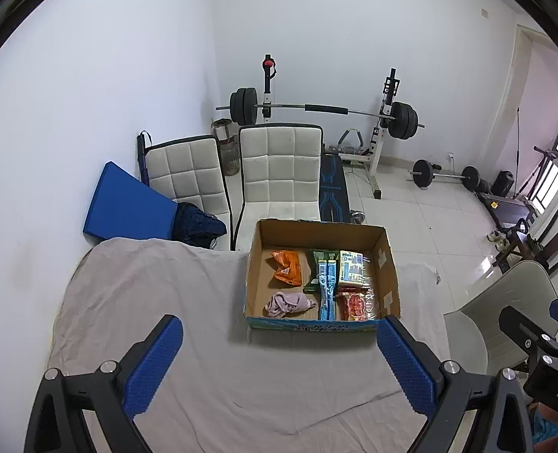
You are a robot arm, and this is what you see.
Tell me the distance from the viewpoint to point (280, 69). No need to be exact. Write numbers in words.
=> One hundred seventy centimetres
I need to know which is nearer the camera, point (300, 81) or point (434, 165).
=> Point (300, 81)
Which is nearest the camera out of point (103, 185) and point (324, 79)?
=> Point (103, 185)
